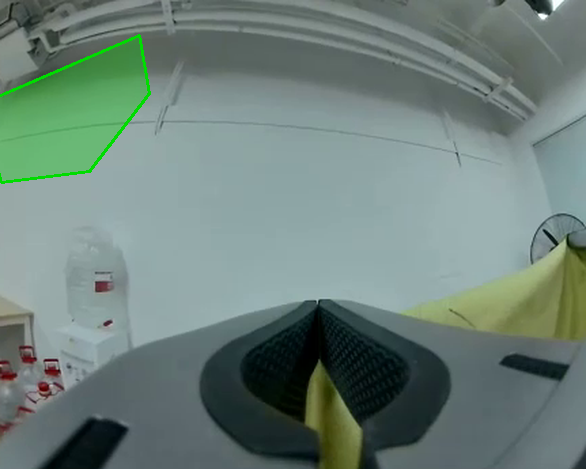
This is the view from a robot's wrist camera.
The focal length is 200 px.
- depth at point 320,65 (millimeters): 1395
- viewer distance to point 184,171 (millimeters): 1126
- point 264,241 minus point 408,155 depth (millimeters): -236
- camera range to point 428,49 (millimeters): 1002
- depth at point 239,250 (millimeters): 1122
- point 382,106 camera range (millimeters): 1426
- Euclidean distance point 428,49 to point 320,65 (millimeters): 927
